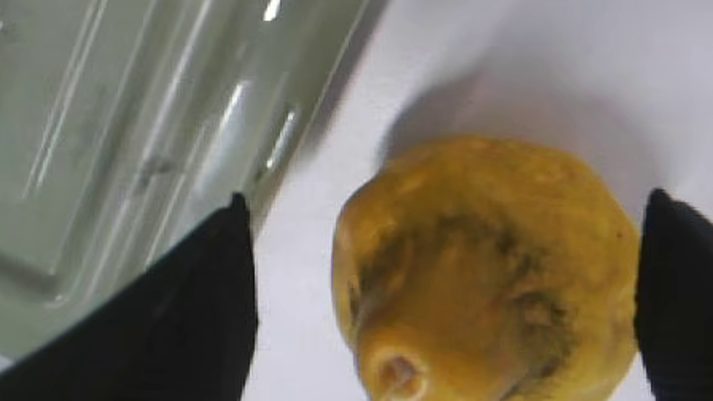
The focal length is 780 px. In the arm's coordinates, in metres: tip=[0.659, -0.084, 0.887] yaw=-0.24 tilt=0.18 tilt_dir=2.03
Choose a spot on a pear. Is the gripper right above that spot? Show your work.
Pear: at (489, 291)
Going straight down, the gripper lands at: (478, 87)
Offset right in the image: about 0.005 m
Offset up in the image: about -0.026 m
Image right, in the arm's axes = (cos(yaw), sin(yaw)) = (cos(-0.24), sin(-0.24)) = (0.971, -0.238)
Image up, in the arm's axes = (-sin(yaw), cos(yaw)) = (0.238, 0.971)
Move = offset right * image right + offset up * image up = 0.005 * (0.971, -0.238) + (-0.026) * (0.238, 0.971) = (-0.001, -0.026) m
New position = tip + move = (0.659, -0.084) + (-0.001, -0.026) = (0.658, -0.110) m
Length of the move = sqrt((-0.001)^2 + (-0.026)^2) = 0.026 m
Lined up (within 0.02 m)? 0.026 >= 0.02, so no
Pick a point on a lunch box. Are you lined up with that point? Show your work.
Lunch box: at (116, 11)
Going straight down, the gripper lands at: (478, 87)
Offset right in the image: about -0.098 m
Offset up in the image: about 0.019 m
Image right, in the arm's axes = (cos(yaw), sin(yaw)) = (cos(-0.24), sin(-0.24)) = (0.971, -0.238)
Image up, in the arm's axes = (-sin(yaw), cos(yaw)) = (0.238, 0.971)
Move = offset right * image right + offset up * image up = -0.098 * (0.971, -0.238) + 0.019 * (0.238, 0.971) = (-0.091, 0.042) m
New position = tip + move = (0.659, -0.084) + (-0.091, 0.042) = (0.568, -0.042) m
Length of the move = sqrt((-0.091)^2 + 0.042^2) = 0.100 m
Lined up (within 0.02 m)? 0.100 >= 0.02, so no
